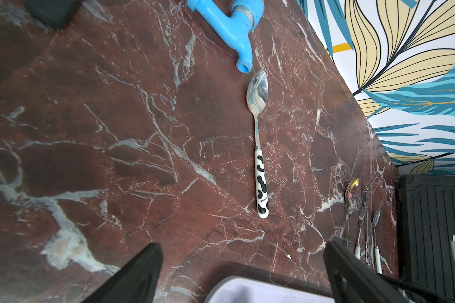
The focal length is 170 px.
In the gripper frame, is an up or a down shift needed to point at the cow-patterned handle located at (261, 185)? Down.
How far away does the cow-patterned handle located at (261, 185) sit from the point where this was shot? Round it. Around 22 centimeters.
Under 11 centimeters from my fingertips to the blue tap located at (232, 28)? No.
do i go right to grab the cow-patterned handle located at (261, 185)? Yes.
